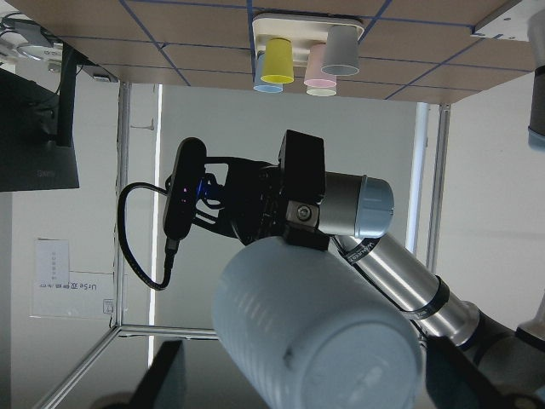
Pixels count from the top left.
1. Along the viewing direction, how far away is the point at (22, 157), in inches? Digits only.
42.6
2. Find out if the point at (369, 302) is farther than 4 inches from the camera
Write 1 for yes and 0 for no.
1
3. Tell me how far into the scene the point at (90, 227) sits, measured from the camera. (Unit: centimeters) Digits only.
255.3
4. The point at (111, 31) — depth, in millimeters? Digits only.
902
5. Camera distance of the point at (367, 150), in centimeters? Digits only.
256.0
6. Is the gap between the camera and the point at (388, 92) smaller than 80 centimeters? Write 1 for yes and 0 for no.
0
